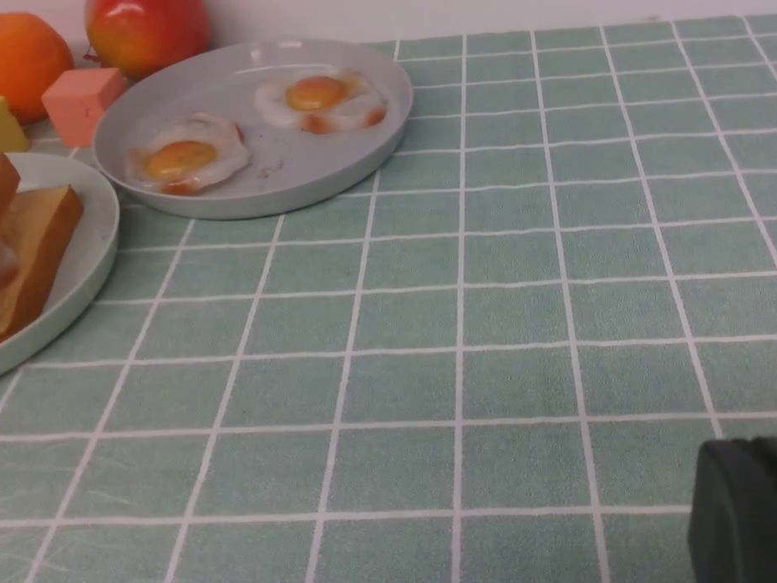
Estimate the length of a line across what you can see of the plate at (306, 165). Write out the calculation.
Real span: about 18.1 cm
Edge pixels: (98, 161), (413, 98)
Apparent span = sqrt((413 - 98)^2 + (161 - 98)^2) = 321 px
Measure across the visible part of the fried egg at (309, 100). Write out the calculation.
Real span: about 7.8 cm
Edge pixels: (256, 107), (381, 93)
Apparent span = sqrt((381 - 256)^2 + (107 - 93)^2) = 126 px
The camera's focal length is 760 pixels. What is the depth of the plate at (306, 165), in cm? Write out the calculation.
Distance from the camera = focal length * real span / apparent span = 760 * 18.1 / 321 = 42.9 cm
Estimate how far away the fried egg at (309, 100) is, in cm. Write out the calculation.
Distance from the camera = focal length * real span / apparent span = 760 * 7.8 / 126 = 47.0 cm
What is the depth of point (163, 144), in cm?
44.7
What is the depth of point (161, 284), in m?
0.367
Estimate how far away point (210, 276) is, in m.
0.368
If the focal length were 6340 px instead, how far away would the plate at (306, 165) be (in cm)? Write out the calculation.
Distance from the camera = focal length * real span / apparent span = 6340 * 18.1 / 321 = 357.5 cm
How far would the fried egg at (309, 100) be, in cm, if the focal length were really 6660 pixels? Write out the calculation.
Distance from the camera = focal length * real span / apparent span = 6660 * 7.8 / 126 = 412.3 cm
